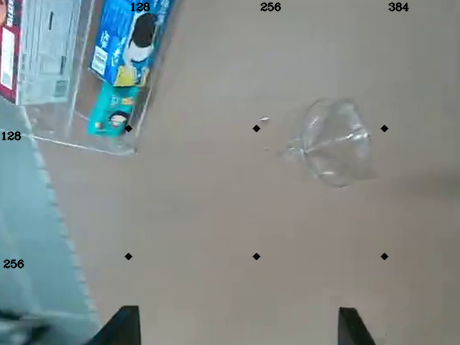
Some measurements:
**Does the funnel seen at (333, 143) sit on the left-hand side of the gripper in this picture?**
nope

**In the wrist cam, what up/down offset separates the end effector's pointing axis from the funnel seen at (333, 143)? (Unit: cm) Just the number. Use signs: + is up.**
+9.0

